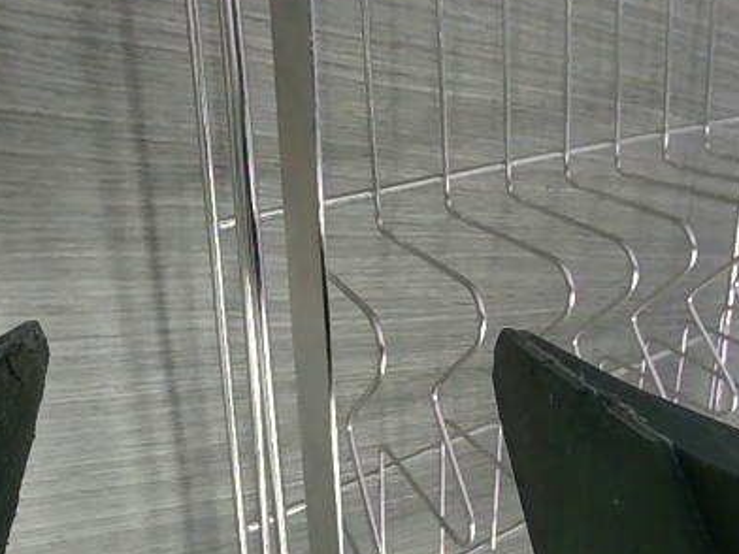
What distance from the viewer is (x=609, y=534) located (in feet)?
0.338

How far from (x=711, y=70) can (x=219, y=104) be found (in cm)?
26.3

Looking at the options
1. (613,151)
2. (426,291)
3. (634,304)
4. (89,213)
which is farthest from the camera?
(634,304)

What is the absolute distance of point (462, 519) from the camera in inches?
14.21

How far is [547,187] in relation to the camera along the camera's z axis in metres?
0.332

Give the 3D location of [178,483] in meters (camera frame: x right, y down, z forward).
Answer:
(-0.069, 0.074, 0.262)

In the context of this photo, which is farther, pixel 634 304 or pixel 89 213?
pixel 634 304

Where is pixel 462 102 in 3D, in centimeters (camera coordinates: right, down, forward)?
(3.6, -6.8, 29.1)

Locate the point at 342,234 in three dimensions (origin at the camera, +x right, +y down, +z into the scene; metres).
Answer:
(-0.011, -0.016, 0.275)

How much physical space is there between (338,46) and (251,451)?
0.151 m

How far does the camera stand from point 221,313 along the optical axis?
0.252m

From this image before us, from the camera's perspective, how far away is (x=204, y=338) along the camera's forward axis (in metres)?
0.253

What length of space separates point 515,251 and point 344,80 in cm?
11.8

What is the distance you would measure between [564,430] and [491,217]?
0.207m

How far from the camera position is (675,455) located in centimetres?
8.7

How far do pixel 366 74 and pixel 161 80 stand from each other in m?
0.076

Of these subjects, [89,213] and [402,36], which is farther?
[402,36]

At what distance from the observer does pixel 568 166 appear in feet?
1.086

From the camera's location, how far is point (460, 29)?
28.1 centimetres

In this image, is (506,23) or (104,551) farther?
(506,23)

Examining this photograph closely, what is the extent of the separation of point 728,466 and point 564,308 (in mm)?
282

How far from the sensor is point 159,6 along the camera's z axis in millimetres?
213

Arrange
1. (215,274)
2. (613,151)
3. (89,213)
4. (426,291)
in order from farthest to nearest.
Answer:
(613,151) → (426,291) → (215,274) → (89,213)
